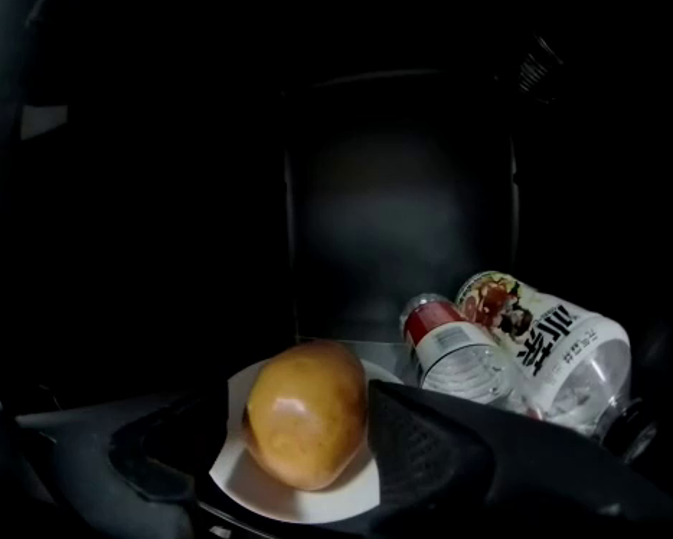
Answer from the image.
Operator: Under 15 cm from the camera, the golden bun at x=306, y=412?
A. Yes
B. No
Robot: A.
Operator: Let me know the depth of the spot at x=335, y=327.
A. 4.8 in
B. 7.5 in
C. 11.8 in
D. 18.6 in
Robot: C.
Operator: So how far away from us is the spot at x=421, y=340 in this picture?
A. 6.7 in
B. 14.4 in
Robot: A.
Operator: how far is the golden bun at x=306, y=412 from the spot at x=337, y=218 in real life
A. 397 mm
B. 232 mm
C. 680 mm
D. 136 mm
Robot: B.
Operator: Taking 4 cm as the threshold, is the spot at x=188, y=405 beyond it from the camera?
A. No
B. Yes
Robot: B.
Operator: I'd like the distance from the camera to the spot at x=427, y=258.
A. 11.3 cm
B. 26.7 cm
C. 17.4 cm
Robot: B.
